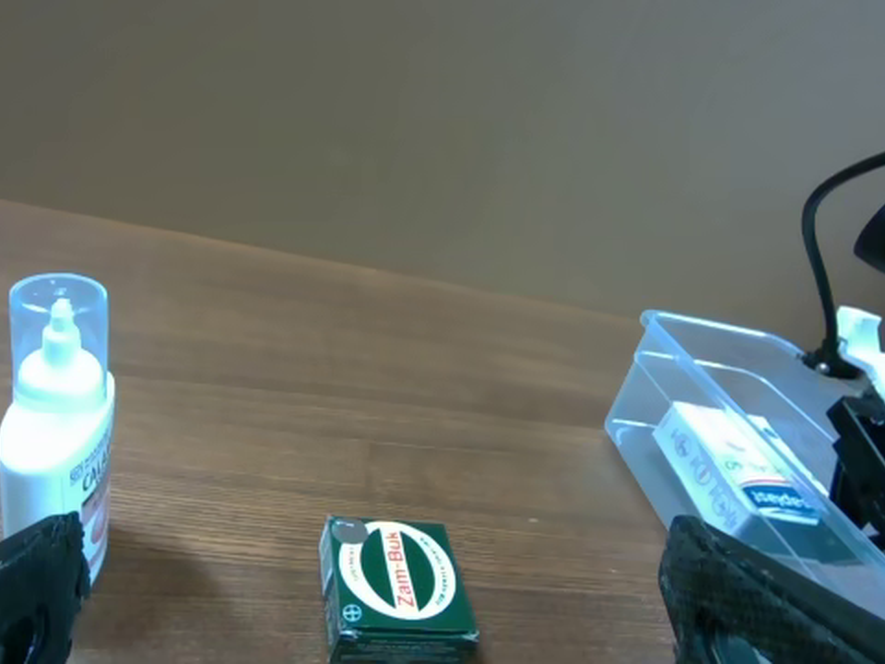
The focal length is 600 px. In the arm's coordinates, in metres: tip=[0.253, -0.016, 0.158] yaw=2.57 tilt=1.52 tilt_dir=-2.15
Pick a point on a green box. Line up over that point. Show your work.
Green box: at (399, 589)
Going straight down, the gripper lands: below the image
Error right in the image ≈ 0.045 m
Error up in the image ≈ 0.107 m
Image right, in the arm's axes = (cos(yaw), sin(yaw)) = (cos(2.57), sin(2.57)) = (-0.841, 0.541)
Image up, in the arm's axes = (-sin(yaw), cos(yaw)) = (-0.541, -0.841)
Move = error right * image right + error up * image up = 0.045 * (-0.841, 0.541) + 0.107 * (-0.541, -0.841) = (-0.096, -0.066) m
Goal = tip + move = (0.253, -0.016) + (-0.096, -0.066) = (0.157, -0.082) m
Distance to move = sqrt((-0.096)^2 + (-0.066)^2) = 0.116 m
Already lined up (within 0.02 m)? 0.116 >= 0.02, so no
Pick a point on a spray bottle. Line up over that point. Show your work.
Spray bottle: at (58, 434)
Going straight down, the gripper lands: below the image
Error right in the image ≈ -0.090 m
Error up in the image ≈ 0.087 m
Image right, in the arm's axes = (cos(yaw), sin(yaw)) = (cos(2.57), sin(2.57)) = (-0.841, 0.541)
Image up, in the arm's axes = (-sin(yaw), cos(yaw)) = (-0.541, -0.841)
Move = error right * image right + error up * image up = -0.090 * (-0.841, 0.541) + 0.087 * (-0.541, -0.841) = (0.029, -0.122) m
Goal = tip + move = (0.253, -0.016) + (0.029, -0.122) = (0.282, -0.138) m
Distance to move = sqrt(0.029^2 + (-0.122)^2) = 0.125 m
Already lined up (within 0.02 m)? 0.125 >= 0.02, so no
